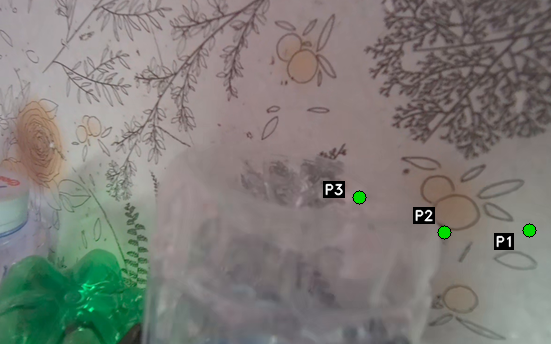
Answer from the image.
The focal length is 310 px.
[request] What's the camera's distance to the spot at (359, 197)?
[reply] 10.2 cm.
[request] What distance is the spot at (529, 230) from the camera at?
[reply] 8.6 cm.
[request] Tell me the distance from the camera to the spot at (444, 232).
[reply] 9.4 cm.
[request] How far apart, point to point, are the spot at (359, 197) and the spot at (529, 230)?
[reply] 4.3 cm.
